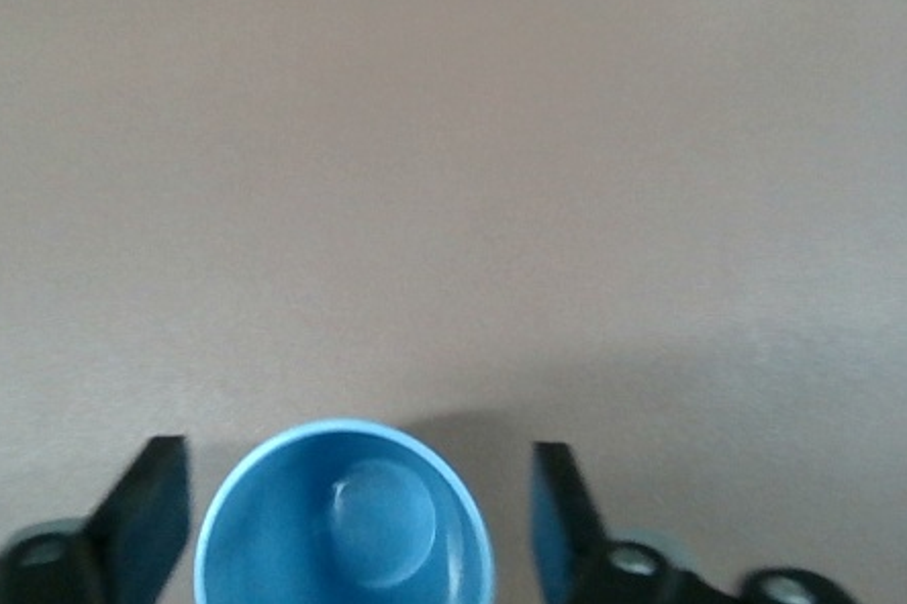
The camera depth at the cup is 11.8 in.
In the wrist camera image, the vertical offset of the cup from the gripper's pointing line is 3.2 in down.
Relative to my fingers, the cup is on my left.
